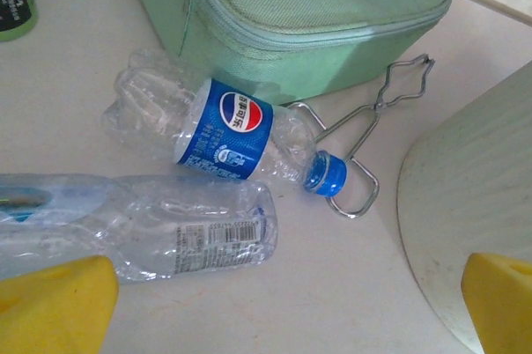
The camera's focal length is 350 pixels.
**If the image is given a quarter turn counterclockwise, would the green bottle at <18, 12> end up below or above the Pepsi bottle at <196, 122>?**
below

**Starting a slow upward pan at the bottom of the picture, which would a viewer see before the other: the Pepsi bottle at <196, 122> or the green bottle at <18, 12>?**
the Pepsi bottle

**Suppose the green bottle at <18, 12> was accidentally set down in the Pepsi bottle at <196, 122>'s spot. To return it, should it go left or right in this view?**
left

